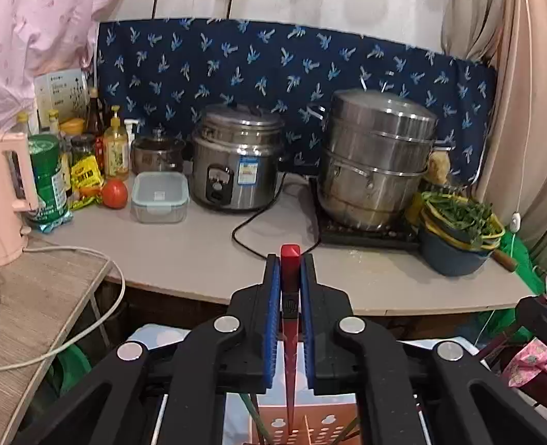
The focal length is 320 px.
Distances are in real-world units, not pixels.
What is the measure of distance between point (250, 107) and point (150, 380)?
87.3cm

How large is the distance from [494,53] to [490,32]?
0.085 m

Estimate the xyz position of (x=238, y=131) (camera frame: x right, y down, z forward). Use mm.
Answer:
(-88, -222, 751)

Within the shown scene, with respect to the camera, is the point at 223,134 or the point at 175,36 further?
the point at 175,36

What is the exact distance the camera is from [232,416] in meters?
0.409

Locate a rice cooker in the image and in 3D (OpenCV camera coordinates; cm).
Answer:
(237,165), at (-9.1, -13.9, 77.5)

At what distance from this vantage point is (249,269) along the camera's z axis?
0.672 metres

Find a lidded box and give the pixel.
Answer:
(159, 197)

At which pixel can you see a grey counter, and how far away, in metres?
(195, 252), 0.689 metres

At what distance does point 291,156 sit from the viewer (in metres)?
1.105

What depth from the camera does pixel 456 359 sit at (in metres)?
0.064

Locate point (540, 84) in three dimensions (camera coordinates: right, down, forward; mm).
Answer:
(910, -434, 713)

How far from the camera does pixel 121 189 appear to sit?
30.44 inches

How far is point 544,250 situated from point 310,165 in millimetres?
1096

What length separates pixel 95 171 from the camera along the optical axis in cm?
80.0

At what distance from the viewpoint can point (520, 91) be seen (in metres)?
0.750

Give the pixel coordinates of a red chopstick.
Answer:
(290, 361)

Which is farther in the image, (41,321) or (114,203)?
(114,203)

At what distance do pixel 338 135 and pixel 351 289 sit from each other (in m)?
0.353

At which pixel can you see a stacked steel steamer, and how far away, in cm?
(377, 159), 67.5 cm

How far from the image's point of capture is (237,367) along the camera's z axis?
73mm
